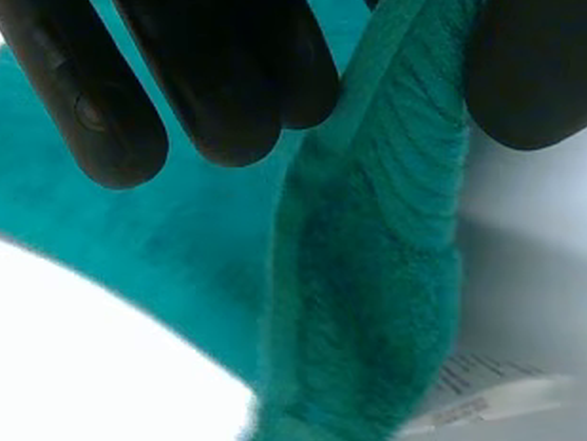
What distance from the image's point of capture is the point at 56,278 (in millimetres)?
315

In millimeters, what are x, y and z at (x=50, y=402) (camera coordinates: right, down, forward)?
(-89, 67, 282)

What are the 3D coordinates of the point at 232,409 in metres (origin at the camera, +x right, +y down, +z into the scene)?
(-0.019, 0.061, 0.245)

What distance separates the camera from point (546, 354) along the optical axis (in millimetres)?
197

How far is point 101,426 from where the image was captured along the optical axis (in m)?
0.265

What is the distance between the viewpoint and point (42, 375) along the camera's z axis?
291mm

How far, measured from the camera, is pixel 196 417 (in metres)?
0.249

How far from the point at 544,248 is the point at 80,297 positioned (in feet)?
0.595

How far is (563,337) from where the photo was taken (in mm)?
197

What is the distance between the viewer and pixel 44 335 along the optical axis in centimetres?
30.2

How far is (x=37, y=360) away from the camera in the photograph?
0.297 metres

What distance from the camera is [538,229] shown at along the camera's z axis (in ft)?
0.701

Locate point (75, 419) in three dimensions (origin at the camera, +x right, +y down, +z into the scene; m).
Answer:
(-0.077, 0.070, 0.272)
